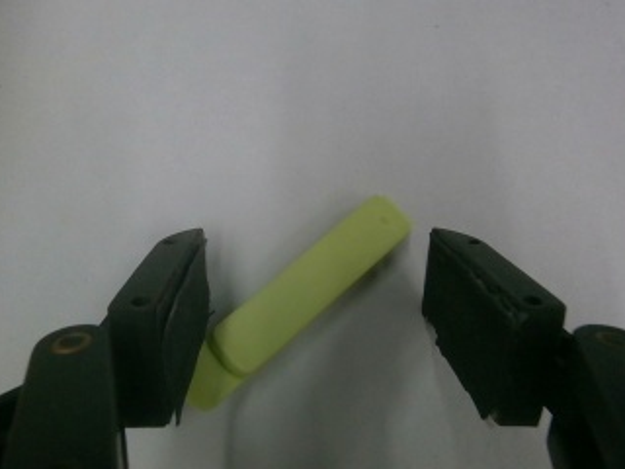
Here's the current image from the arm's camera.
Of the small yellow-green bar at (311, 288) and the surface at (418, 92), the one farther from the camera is the surface at (418, 92).
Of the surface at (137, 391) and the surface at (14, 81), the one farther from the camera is the surface at (14, 81).
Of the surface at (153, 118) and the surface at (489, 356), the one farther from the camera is the surface at (153, 118).
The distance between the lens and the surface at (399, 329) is 10.9 centimeters.
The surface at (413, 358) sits 10.7 centimeters from the camera.
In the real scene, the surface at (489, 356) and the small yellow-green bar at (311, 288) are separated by 4.2 centimeters, point to point.
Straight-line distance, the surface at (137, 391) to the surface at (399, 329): 6.7 centimeters.
